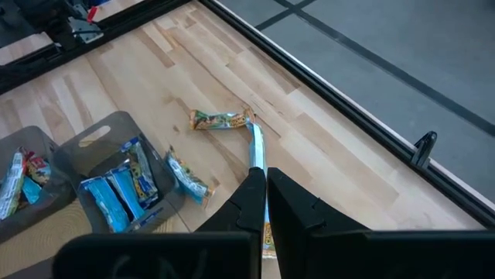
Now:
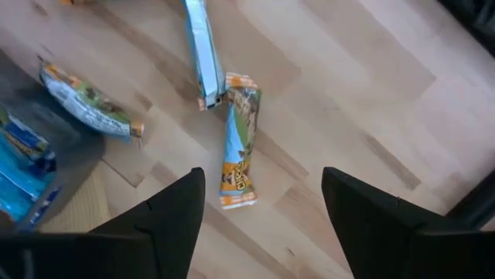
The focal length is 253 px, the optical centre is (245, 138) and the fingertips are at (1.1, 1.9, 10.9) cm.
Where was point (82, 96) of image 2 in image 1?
[183, 170]
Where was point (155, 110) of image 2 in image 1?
[220, 187]
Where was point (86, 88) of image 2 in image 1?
[186, 167]
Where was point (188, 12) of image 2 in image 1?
[254, 137]
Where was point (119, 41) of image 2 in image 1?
[211, 149]
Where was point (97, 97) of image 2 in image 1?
[190, 173]
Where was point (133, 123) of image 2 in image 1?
[209, 188]
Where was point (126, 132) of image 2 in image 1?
[203, 192]
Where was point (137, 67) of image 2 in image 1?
[217, 163]
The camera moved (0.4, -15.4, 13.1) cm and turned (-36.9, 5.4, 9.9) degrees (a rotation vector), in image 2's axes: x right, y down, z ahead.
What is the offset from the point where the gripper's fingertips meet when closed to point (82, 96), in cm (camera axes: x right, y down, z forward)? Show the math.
Same point in image 1: (183, 170)
Lens distortion: small
Without the rotation = (183, 170) rotated by (36.9, -5.4, -9.9) degrees = (138, 8)
Shift in y = 8 − 96 = -88 px
Pixels from centre = 8 − 138 = -130 px
Depth = (focal length × move down − pixels from centre × move ahead) / shift = (253 × (-15.4) − (-130) × 13.1) / (-88) = (-3896.2 − (-1703)) / (-88) = -2193.2 / (-88) = 24.9 cm
Right of the camera ≈ -16.2 cm
Down from the camera ≈ -4.1 cm
Offset = (right, down, depth) − fingertips = (-16.2, -4.1, 24.9) − (1.1, 1.9, 10.9) = (-17.3, -6.0, 14.0) cm
Between the fingers? no
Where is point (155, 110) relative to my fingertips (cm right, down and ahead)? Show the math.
Same point in image 1: (220, 187)
Lens distortion: small
Without the rotation = (220, 187) rotated by (36.9, -5.4, -9.9) degrees = (186, 22)
Shift in y = 22 − 110 = -88 px
Pixels from centre = 22 − 138 = -116 px
Depth = (focal length × move down − pixels from centre × move ahead) / shift = (253 × (-15.4) − (-116) × 13.1) / (-88) = (-3896.2 − (-1519.6)) / (-88) = -2376.6 / (-88) = 27.0 cm
Right of the camera = (x − centre x) × depth / focal length = (155 − 245) × 27.0 / 253 = -9.6 cm
Down from the camera = (y − centre y) × depth / focal length = (110 − 138) × 27.0 / 253 = -3.0 cm
Offset = (right, down, depth) − fingertips = (-9.6, -3.0, 27.0) − (1.1, 1.9, 10.9) = (-10.7, -4.9, 16.1) cm
Between the fingers? no
